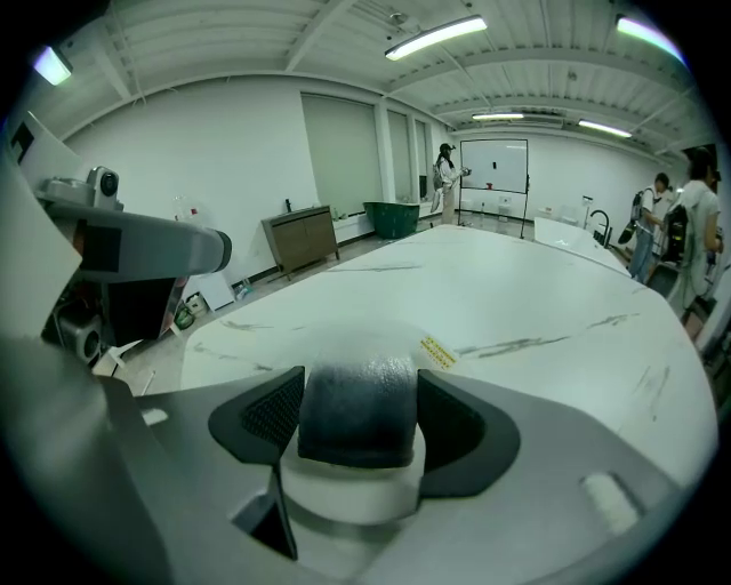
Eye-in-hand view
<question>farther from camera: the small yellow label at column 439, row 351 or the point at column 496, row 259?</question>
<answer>point at column 496, row 259</answer>
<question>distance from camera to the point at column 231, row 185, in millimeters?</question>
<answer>1599</answer>
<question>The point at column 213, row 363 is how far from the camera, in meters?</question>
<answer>0.151</answer>
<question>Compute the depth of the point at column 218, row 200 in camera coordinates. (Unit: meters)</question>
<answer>1.567</answer>
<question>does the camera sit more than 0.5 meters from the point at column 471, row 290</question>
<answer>No.</answer>
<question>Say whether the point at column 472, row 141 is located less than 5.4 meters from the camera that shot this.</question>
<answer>Yes.</answer>
